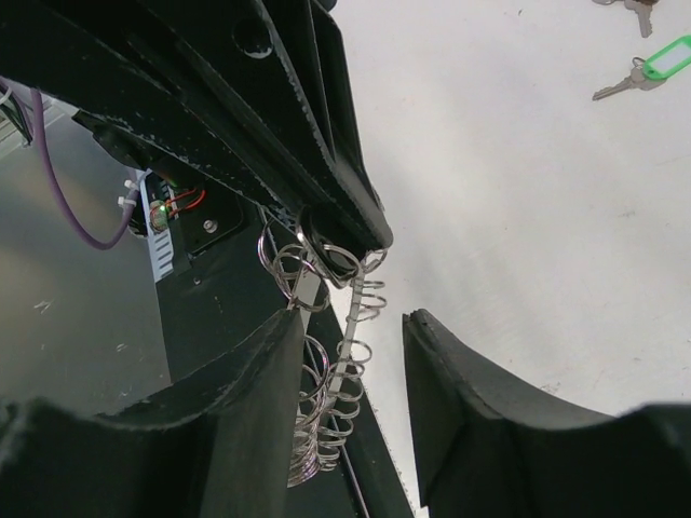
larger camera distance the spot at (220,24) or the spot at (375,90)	spot at (375,90)
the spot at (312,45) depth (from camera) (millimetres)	135
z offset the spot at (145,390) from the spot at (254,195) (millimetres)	298
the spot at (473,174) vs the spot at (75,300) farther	spot at (75,300)
